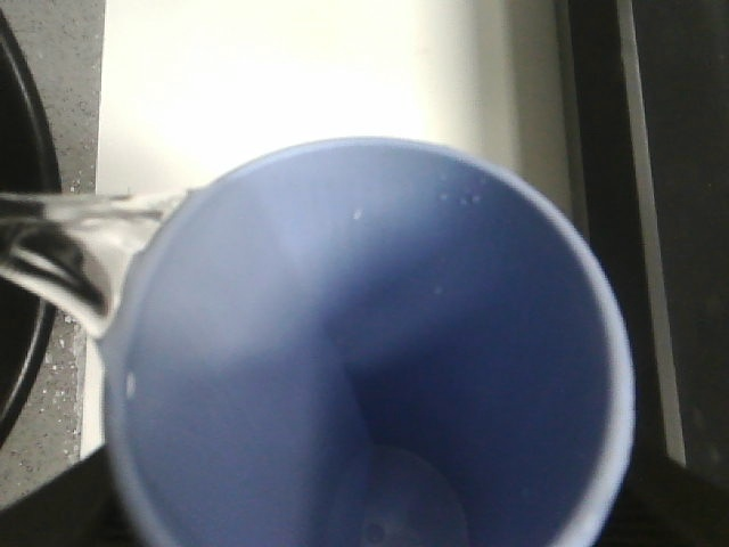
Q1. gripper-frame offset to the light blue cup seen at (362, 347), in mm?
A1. left by 2 mm; up by 9 mm; forward by 12 mm

